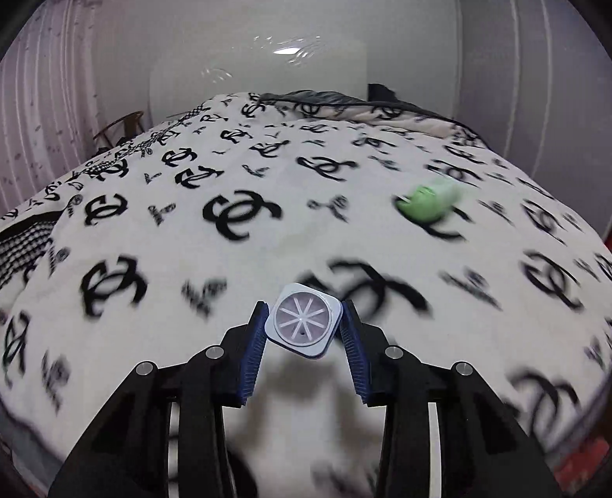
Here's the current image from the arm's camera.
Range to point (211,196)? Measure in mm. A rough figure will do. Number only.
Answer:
337
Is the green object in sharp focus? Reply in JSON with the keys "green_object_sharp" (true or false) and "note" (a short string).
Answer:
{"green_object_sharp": false, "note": "The green object looks blurred."}
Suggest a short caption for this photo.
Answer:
Gripper holding a small object over a bed
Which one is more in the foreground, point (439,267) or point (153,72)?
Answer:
point (439,267)
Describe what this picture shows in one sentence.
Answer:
A black gripper with blue-tipped fingers holds a small white and grey object over a bed covered in white fabric with black logo prints, with a blurry light green object lying further back.
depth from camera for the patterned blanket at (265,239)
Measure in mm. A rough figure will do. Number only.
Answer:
257
